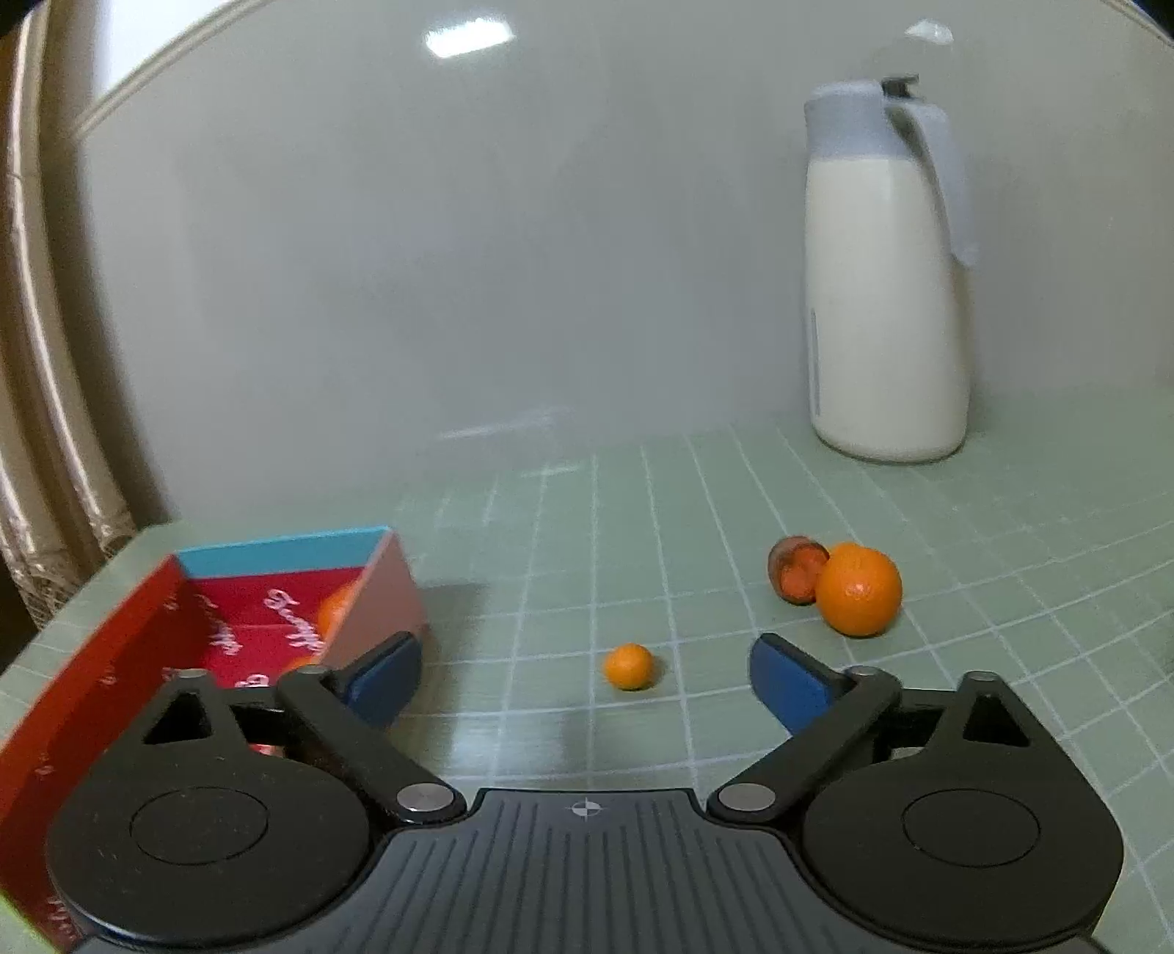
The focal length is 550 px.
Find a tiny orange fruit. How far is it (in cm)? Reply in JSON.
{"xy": [629, 667], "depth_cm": 21.1}
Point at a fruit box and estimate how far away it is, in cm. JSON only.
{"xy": [234, 610], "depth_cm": 28.5}
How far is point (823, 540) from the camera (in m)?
0.284
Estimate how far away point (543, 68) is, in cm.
34.3
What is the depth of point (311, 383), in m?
0.476
